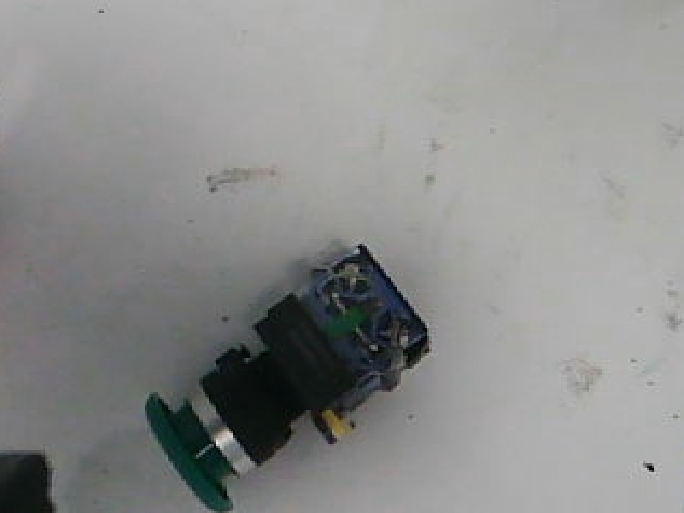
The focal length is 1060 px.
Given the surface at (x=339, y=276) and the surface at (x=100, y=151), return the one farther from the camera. The surface at (x=100, y=151)
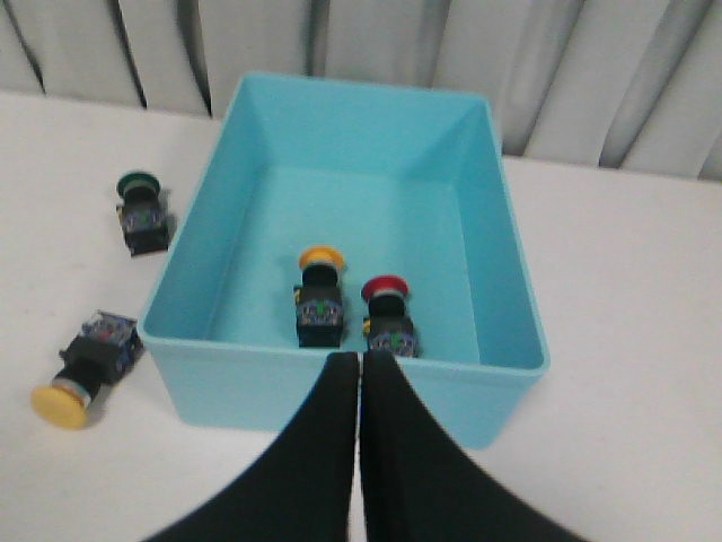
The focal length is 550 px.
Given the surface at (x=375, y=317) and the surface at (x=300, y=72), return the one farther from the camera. The surface at (x=300, y=72)
